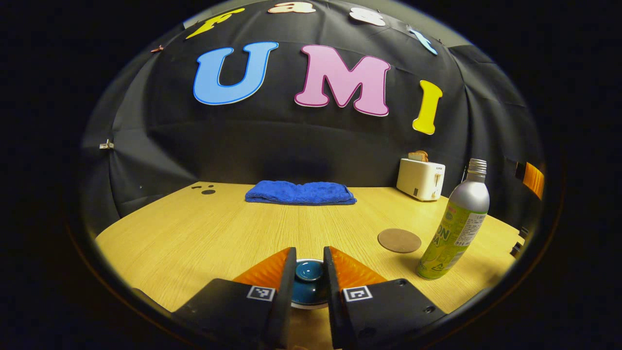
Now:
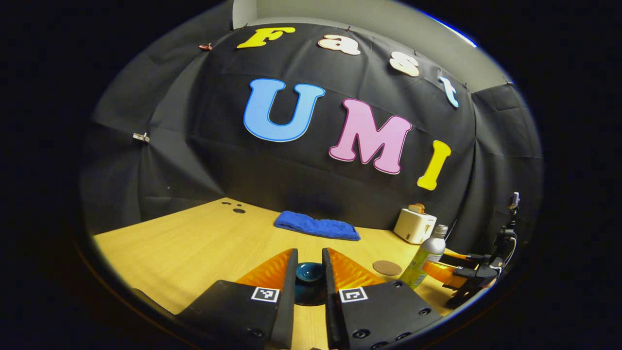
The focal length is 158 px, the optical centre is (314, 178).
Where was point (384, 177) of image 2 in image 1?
[370, 121]
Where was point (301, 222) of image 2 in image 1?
[278, 191]
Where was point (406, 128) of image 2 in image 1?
[383, 67]
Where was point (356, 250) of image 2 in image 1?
[353, 217]
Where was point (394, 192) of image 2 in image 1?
[387, 139]
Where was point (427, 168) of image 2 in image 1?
[421, 110]
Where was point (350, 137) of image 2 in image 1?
[317, 80]
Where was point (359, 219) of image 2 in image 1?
[352, 177]
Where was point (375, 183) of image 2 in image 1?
[361, 129]
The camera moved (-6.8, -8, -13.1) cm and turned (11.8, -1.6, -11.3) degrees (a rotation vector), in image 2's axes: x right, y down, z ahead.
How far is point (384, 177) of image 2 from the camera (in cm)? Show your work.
In image 1: (370, 121)
Lens distortion: too large to triangulate
Depth by eye ≈ 73.3 cm
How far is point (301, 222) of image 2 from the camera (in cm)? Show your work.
In image 1: (278, 191)
Lens distortion: too large to triangulate
Depth by eye ≈ 63.6 cm
